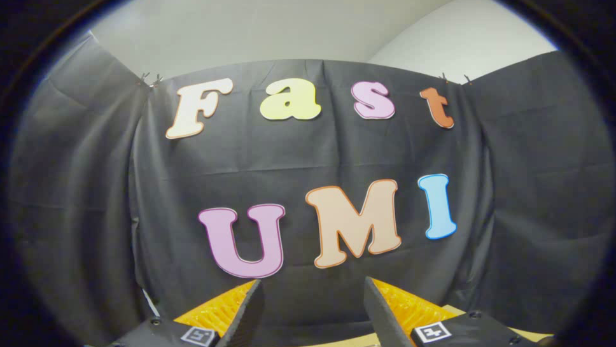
**Question:** Compute the depth of the surface at <469, 302> in camera coordinates.
**Answer:** 24.0 inches.

**Question:** How far from the camera would you say the surface at <174, 245> is?
**Answer:** 22.3 inches.

**Question:** Which is nearer to us in this shot, the surface at <196, 160> or the surface at <332, 83>?
**Answer:** The surface at <196, 160>.

**Question:** What's the distance from my viewpoint to the surface at <234, 68>?
**Answer:** 31.2 inches.

